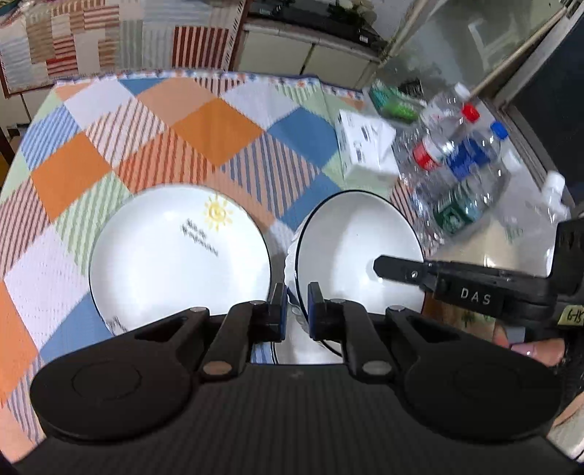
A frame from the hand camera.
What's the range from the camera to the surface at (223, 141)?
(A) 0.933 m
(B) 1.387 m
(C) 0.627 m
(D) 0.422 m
D
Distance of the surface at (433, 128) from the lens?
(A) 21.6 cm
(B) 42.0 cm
B
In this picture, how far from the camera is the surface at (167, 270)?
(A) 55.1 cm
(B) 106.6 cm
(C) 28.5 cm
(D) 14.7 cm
C
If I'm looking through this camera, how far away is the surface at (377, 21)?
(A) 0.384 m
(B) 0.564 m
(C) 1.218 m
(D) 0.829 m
C
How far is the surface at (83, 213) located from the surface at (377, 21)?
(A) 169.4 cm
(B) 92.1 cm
A
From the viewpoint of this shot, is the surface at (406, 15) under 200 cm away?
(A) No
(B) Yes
B
